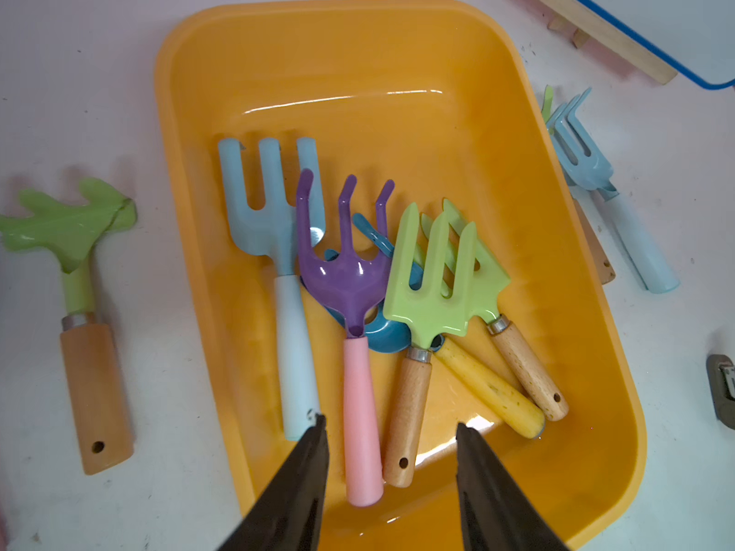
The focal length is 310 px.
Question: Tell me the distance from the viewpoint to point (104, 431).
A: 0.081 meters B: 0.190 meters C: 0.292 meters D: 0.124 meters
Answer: B

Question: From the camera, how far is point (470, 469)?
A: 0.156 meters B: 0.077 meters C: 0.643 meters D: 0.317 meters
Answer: B

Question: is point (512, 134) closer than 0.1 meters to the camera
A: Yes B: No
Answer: B

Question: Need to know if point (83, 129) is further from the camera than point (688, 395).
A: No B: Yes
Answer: A

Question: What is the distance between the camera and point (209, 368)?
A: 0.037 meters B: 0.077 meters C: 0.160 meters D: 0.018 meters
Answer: C

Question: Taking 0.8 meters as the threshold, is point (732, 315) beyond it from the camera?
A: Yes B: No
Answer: B

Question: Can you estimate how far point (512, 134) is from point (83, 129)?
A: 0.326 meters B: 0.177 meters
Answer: A

